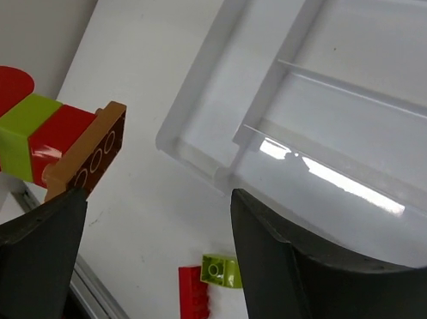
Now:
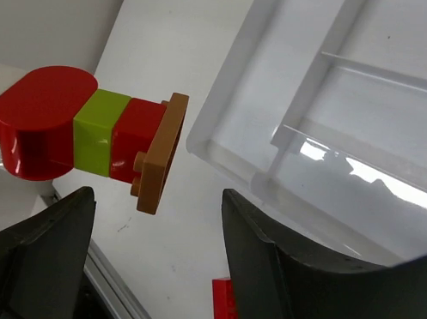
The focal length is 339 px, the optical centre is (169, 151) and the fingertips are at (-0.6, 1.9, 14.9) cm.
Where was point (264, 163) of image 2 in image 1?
[226, 159]
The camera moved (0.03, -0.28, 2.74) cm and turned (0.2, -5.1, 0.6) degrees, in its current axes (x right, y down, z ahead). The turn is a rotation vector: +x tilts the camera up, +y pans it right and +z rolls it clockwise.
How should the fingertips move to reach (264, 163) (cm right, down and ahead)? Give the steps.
Same point in image 1: (226, 159)
Lens distortion: small
Without the rotation = (226, 159) rotated by (-0.2, 5.1, -0.6) degrees = (258, 160)
Shift in x = 258 - 264 = -6 px, too small to triangulate
Depth ~ 39.2 cm
Right of the camera = (x - centre x) * depth / focal length = (264 - 169) * 39.2 / 339 = 11.0 cm
Down from the camera = (y - centre y) * depth / focal length = (163 - 151) * 39.2 / 339 = 1.4 cm
From the fingertips = (right, down, depth) - fingertips = (11.0, 1.4, 39.2) - (-0.6, 1.9, 14.9) = (11.6, -0.5, 24.3) cm
Would closing now pinch that exact spot? no
